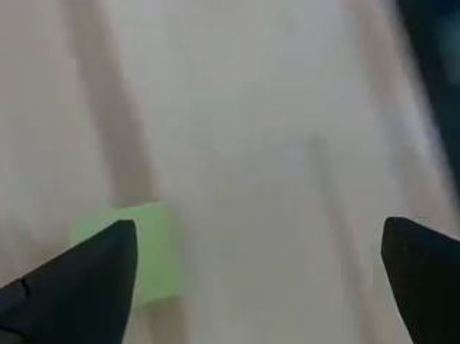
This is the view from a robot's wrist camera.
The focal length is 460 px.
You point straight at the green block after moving 29mm to the left and 33mm down.
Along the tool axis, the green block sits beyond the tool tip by 28mm.
